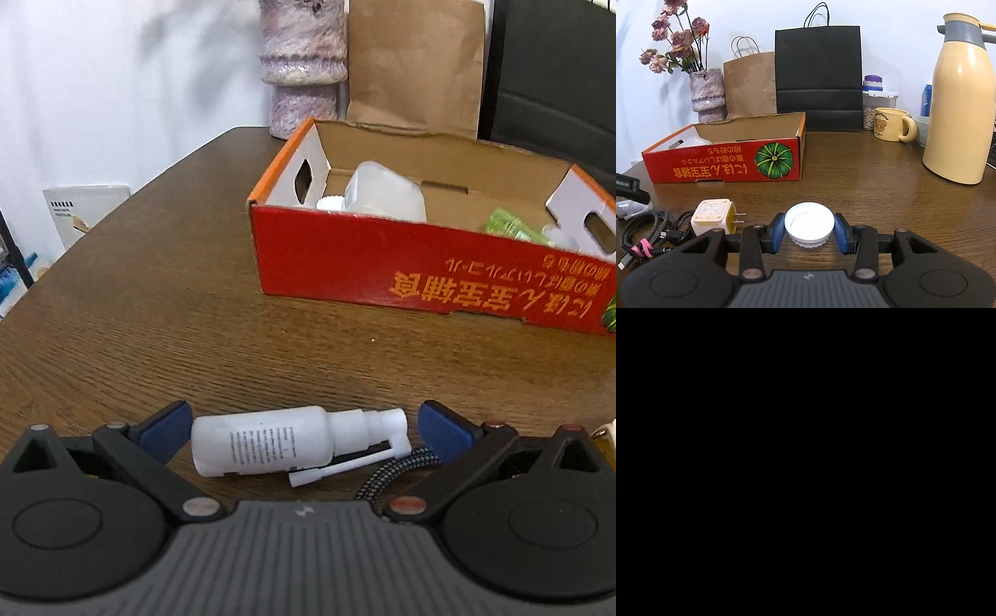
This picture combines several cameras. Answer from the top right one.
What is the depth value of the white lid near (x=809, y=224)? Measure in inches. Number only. 5.2
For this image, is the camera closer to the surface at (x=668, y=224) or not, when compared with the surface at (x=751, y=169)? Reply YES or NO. YES
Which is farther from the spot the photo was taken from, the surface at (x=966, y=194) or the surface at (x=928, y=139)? surface at (x=928, y=139)
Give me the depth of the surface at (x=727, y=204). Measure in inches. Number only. 7.6
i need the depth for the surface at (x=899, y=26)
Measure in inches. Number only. 20.0
